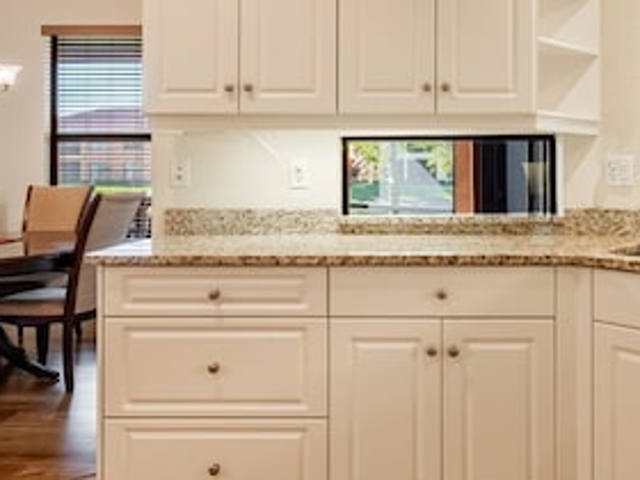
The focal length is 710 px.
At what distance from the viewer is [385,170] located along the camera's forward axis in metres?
2.65

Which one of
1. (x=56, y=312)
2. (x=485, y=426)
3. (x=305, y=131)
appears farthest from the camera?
(x=56, y=312)

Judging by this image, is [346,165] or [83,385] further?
[83,385]

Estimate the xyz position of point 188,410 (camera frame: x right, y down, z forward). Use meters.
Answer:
(-0.37, 0.49, 2.18)

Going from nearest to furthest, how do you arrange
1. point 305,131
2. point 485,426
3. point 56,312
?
point 485,426
point 305,131
point 56,312

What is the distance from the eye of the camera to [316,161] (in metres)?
2.66

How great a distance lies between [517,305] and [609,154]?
2.62ft

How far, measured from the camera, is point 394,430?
210cm

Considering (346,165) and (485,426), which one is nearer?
(485,426)

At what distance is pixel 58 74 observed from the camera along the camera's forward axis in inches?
221

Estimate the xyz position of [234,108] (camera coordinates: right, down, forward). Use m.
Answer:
(-0.27, -0.44, 2.35)

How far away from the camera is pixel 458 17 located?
221 cm

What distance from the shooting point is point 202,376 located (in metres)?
2.17

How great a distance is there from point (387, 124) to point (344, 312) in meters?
0.65

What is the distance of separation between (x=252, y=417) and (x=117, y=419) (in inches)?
15.6

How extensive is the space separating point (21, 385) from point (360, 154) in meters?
2.55

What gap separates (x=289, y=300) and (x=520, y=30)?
1124mm

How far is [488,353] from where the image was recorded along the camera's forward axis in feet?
6.68

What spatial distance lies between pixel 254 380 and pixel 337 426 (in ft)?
0.90

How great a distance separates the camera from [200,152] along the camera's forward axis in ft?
8.82

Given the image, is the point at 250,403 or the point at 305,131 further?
the point at 305,131

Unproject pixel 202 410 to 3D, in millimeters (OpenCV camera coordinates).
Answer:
(-331, 490, 2177)

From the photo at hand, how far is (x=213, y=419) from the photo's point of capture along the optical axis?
85.7 inches
